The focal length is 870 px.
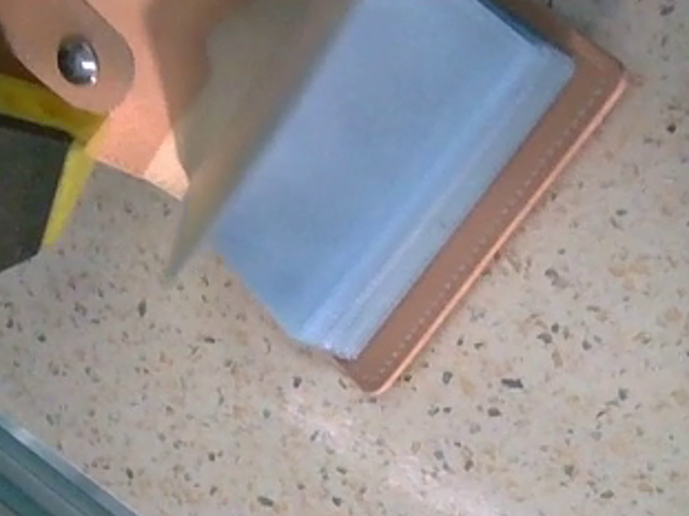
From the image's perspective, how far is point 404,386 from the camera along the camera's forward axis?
0.760ft

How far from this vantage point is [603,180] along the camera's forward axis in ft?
0.67

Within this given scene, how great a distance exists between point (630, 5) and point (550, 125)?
3.3 cm

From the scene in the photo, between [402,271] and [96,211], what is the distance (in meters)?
0.12

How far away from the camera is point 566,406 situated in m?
0.21

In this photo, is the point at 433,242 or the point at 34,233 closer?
the point at 34,233

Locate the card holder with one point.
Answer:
(428, 138)

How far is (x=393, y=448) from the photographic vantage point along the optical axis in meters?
0.23

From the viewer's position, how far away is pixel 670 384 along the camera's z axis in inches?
7.73

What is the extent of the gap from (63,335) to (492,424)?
15.6 centimetres

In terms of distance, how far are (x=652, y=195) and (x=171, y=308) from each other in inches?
5.85

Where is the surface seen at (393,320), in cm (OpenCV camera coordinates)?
(1.3, 1.6, 22.5)

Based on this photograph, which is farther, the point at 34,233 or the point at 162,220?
the point at 162,220

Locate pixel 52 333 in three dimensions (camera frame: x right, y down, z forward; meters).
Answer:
(-0.100, 0.026, 0.300)

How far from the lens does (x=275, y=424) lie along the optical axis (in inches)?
9.97

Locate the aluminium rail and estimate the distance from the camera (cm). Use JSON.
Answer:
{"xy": [78, 508], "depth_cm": 29.8}

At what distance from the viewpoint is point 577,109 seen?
0.21m

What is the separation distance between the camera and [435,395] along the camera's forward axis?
0.23m

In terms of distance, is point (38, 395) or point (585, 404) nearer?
point (585, 404)
